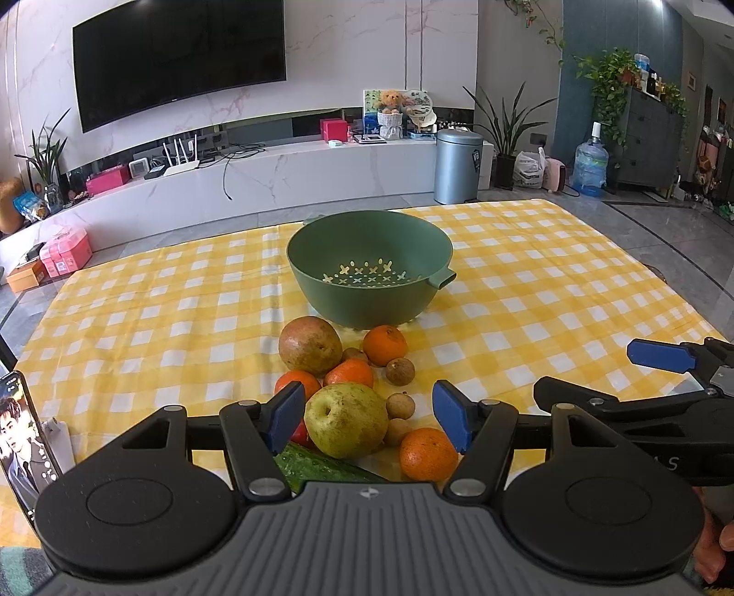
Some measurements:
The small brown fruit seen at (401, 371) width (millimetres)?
28
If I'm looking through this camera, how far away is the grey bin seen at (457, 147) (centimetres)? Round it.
156
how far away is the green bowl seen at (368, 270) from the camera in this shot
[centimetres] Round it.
49
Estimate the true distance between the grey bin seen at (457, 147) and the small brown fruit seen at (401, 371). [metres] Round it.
1.56
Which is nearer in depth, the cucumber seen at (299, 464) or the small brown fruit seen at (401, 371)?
cucumber
